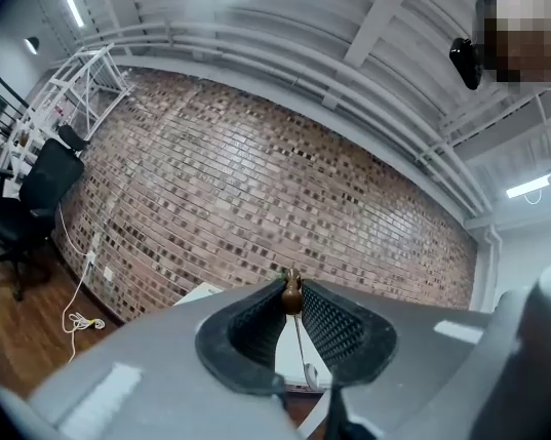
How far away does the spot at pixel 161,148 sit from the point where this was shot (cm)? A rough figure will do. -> 106 centimeters
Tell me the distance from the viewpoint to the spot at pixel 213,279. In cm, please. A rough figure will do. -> 99 centimeters
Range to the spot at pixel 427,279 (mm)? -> 1201 millimeters
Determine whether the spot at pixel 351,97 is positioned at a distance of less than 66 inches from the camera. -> yes
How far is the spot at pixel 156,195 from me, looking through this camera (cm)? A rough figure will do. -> 101 centimeters
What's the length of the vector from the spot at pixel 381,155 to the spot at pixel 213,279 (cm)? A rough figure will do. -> 188 centimeters
